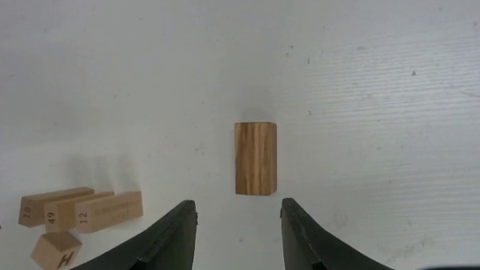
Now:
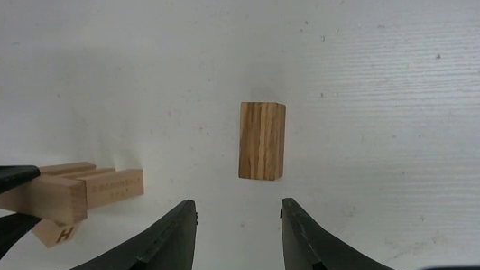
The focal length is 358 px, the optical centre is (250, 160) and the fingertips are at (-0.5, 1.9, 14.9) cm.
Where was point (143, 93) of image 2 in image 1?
[140, 118]
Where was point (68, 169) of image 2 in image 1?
[67, 195]
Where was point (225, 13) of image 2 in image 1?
[215, 40]
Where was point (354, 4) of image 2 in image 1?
[334, 29]
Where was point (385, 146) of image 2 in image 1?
[371, 158]
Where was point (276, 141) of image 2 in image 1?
[270, 157]
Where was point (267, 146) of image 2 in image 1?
[261, 163]
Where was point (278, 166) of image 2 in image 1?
[272, 181]
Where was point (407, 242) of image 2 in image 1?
[398, 246]
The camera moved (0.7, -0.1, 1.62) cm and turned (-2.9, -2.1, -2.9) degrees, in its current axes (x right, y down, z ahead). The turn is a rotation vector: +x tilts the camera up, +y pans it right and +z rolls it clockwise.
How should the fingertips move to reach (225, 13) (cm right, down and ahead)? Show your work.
In image 1: (215, 40)
Lens distortion: small
With the camera's turn undone = (215, 40) rotated by (2.9, 2.1, 2.9) degrees = (234, 19)
Shift in x = 234 − 225 = 9 px, too small to triangulate
Depth by eye ≈ 30.6 cm
Right of the camera = (x − centre x) × depth / focal length = (225 − 250) × 30.6 / 358 = -2.1 cm
Down from the camera = (y − centre y) × depth / focal length = (13 − 160) × 30.6 / 358 = -12.6 cm
From the fingertips = (right, down, depth) − fingertips = (-2.1, -12.6, 30.6) − (-0.5, 1.9, 14.9) = (-1.6, -14.5, 15.7) cm
Between the fingers? no
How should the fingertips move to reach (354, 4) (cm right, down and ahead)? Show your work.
In image 1: (334, 29)
Lens distortion: small
With the camera's turn undone = (334, 29) rotated by (2.9, 2.1, 2.9) degrees = (357, 12)
Shift in y = 12 − 4 = 8 px, too small to triangulate
Depth by eye ≈ 27.2 cm
Right of the camera = (x − centre x) × depth / focal length = (354 − 250) × 27.2 / 358 = 7.9 cm
Down from the camera = (y − centre y) × depth / focal length = (4 − 160) × 27.2 / 358 = -11.9 cm
From the fingertips = (right, down, depth) − fingertips = (7.9, -11.9, 27.2) − (-0.5, 1.9, 14.9) = (8.4, -13.8, 12.3) cm
Between the fingers? no
